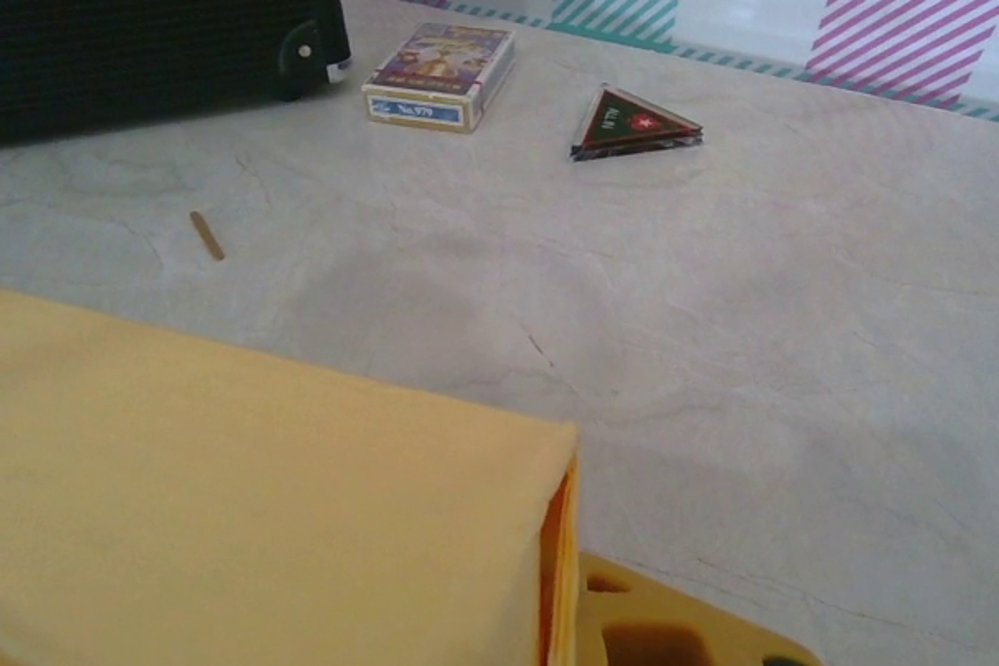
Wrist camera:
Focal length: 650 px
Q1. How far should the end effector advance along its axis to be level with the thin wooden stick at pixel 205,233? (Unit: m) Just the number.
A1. 0.208

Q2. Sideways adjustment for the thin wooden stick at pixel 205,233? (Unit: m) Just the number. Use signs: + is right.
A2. -0.141

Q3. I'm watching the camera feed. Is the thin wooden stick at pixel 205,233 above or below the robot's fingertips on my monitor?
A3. above

